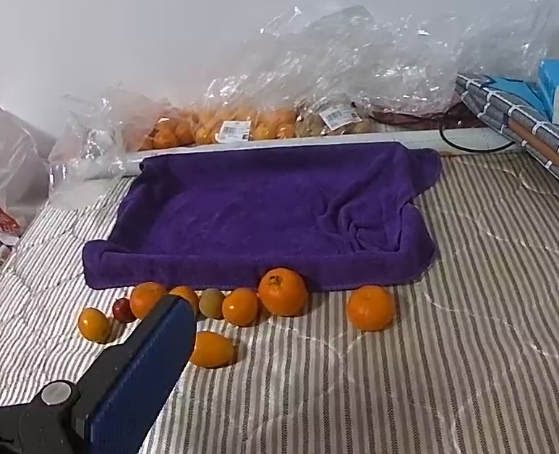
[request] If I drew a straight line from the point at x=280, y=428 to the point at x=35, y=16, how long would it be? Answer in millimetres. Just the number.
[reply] 785
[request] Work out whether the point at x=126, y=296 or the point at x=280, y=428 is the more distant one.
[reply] point at x=126, y=296
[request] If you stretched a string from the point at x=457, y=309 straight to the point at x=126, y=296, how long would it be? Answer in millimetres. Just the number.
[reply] 334
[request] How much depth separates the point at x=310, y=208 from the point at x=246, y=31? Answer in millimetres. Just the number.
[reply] 157
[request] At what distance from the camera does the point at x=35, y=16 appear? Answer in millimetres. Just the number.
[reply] 674
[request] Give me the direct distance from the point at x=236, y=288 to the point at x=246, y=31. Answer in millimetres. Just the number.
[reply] 447
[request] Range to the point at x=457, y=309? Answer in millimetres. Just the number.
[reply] 362
